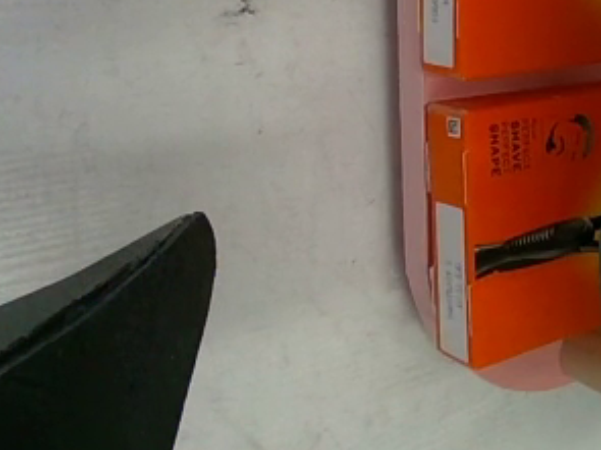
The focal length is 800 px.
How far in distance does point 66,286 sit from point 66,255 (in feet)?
0.559

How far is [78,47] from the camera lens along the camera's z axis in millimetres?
261

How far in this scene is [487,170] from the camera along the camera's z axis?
28.6 cm

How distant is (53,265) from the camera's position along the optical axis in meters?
0.277

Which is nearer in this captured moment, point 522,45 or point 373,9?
point 522,45

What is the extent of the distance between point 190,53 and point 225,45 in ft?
0.042

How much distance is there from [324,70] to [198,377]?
0.124 m

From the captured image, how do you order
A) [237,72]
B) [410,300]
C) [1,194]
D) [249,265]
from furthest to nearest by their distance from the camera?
[410,300], [249,265], [237,72], [1,194]

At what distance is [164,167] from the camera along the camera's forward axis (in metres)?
0.285

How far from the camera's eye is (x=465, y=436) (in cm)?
39.5

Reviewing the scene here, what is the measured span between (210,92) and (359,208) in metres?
0.080

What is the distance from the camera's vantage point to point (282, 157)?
305 millimetres

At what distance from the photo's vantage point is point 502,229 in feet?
0.972

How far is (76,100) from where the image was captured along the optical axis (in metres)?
0.265

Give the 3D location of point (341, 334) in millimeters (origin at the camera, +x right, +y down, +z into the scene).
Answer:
(18, 45, 341)

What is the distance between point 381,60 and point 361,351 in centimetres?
12.4

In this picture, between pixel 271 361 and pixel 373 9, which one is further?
pixel 271 361

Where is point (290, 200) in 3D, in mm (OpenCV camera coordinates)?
(-3, -10, 312)

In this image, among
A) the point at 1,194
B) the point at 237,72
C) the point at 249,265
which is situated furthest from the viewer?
the point at 249,265

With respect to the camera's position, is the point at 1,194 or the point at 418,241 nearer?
the point at 1,194

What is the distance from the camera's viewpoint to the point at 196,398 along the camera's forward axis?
31.6 cm

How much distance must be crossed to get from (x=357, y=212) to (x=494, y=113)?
2.94 inches

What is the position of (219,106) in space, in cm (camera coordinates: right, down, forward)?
(-2.8, -4.2, 28.8)
